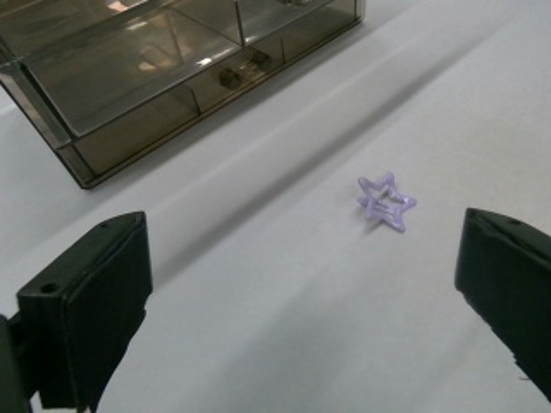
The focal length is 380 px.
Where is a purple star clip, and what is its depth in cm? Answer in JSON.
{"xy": [386, 203], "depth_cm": 17.6}
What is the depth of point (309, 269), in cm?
16.0
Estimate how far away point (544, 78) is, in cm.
21.5
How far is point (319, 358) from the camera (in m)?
0.14
